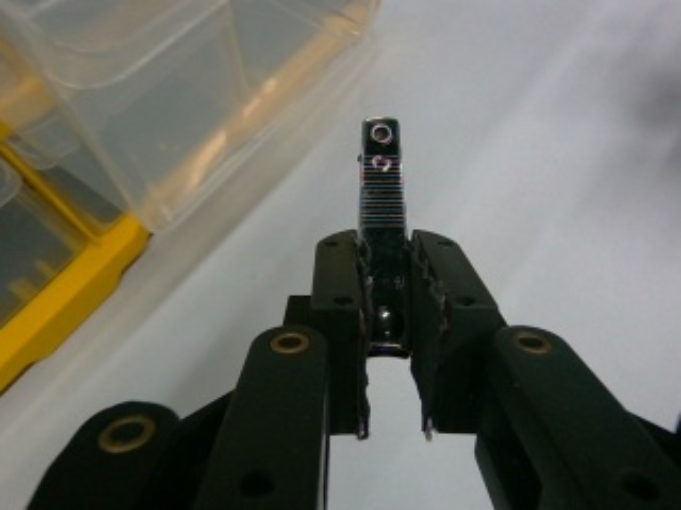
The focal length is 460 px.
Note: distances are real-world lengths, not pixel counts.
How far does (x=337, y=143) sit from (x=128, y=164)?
13.0cm

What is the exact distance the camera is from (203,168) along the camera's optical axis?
0.274m

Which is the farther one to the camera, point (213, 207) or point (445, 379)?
point (213, 207)

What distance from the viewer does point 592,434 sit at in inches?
1.97

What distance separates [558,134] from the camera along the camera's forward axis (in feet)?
1.014

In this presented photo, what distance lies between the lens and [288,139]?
30.6 centimetres

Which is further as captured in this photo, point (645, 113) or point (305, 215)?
point (645, 113)

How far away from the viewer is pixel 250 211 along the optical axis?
0.281 metres

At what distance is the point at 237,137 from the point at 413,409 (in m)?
0.188

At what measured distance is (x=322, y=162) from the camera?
0.298 meters

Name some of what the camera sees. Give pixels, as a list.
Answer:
- chrome socket extension bar (381, 177)

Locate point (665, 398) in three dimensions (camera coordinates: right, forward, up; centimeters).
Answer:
(16.6, 23.5, -7.4)

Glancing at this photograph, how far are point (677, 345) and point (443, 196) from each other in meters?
0.151

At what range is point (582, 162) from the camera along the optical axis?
0.299 meters

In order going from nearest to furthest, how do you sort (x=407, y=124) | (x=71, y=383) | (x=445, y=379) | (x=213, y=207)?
(x=445, y=379)
(x=71, y=383)
(x=213, y=207)
(x=407, y=124)

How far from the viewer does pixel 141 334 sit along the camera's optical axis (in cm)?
24.7

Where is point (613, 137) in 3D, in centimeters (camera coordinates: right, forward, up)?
(18.4, 30.9, 8.0)

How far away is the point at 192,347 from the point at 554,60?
0.320 metres
